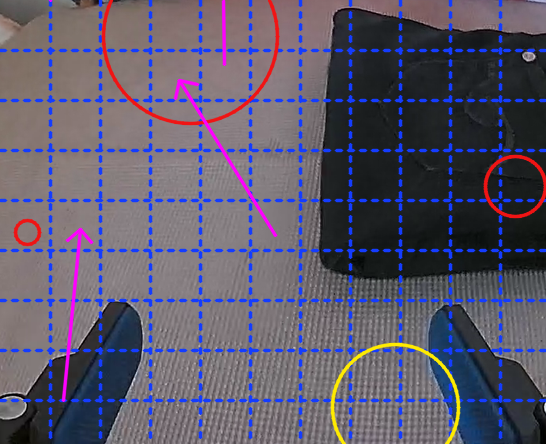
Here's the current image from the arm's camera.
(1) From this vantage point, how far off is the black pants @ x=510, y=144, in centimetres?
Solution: 26.9 cm
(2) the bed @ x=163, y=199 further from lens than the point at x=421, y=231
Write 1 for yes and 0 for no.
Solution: 1
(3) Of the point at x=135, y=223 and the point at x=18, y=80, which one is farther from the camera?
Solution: the point at x=18, y=80
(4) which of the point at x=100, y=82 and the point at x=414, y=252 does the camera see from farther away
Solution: the point at x=100, y=82
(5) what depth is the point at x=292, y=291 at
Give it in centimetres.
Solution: 26.3 cm
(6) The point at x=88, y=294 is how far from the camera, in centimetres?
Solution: 28.0 cm
